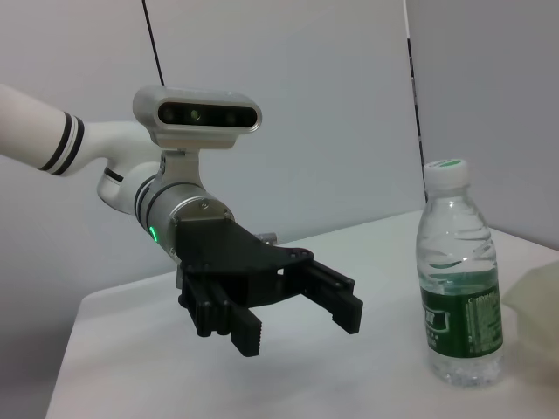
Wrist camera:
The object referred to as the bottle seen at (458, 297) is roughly 17.9 centimeters long.
